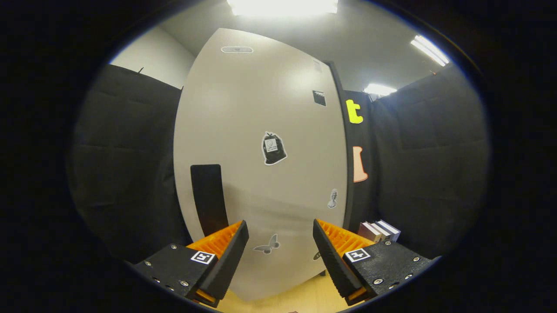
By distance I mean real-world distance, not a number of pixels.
The spot at pixel (374, 86) and the spot at pixel (371, 198) are 311 cm apart.
A straight line from the spot at pixel (350, 109) to the spot at pixel (386, 218) would be 107 cm long.
Looking at the spot at pixel (171, 215) and the spot at pixel (377, 188), what sits nearer the lens is the spot at pixel (171, 215).
The distance from the camera to the spot at pixel (350, 109) is 106 cm.
Of the spot at pixel (374, 86) and the spot at pixel (396, 178), the one with the larger depth is the spot at pixel (374, 86).
In the real scene, the spot at pixel (171, 215) and the spot at pixel (396, 178) are separated by 171 cm, point to point.
